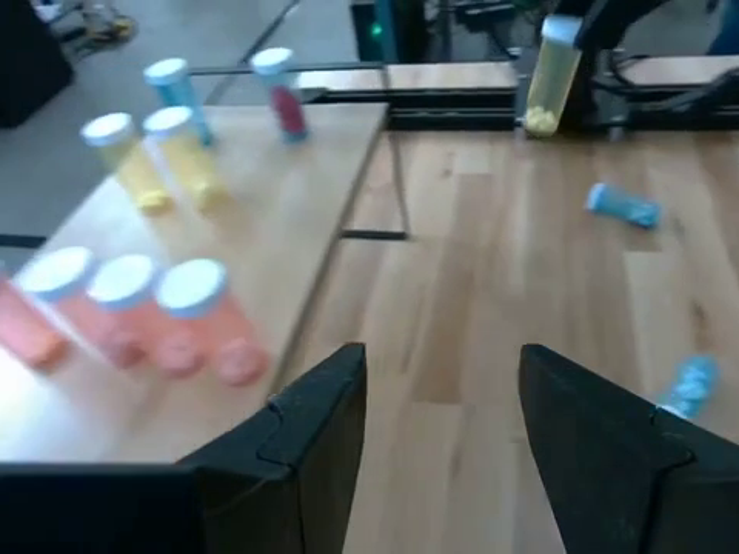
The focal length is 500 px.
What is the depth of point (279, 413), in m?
0.072
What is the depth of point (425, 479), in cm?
33.8
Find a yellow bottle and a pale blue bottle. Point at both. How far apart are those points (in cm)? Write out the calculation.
Yellow bottle: pixel (168, 125), depth ~ 29.0 cm
Pale blue bottle: pixel (165, 76), depth ~ 34.2 cm
Difference in the image plane ~ 5.7 cm
Depth difference = 34.2 - 29.0 = 5.2 cm
Distance = sqrt(difference in the image plane**2 + depth difference**2) = sqrt(5.7**2 + 5.2**2) = 7.7 cm
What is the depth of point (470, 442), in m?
0.352
